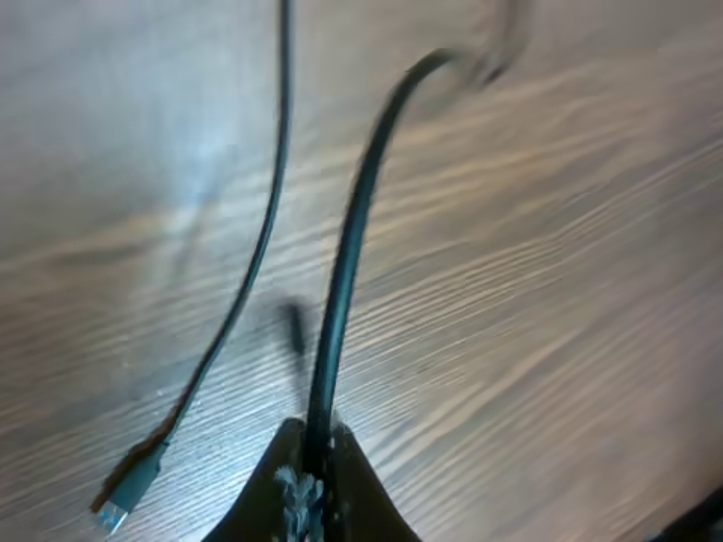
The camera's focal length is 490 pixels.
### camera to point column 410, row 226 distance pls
About 27.9cm

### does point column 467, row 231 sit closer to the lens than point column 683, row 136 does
Yes

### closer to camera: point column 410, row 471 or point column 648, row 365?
Point column 410, row 471

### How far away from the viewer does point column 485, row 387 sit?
About 31.7cm

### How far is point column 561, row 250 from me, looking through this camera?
About 32.6cm

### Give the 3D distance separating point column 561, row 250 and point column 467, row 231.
About 7.4cm

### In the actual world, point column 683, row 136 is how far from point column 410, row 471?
About 29.7cm

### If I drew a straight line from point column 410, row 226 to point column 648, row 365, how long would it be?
About 23.0cm

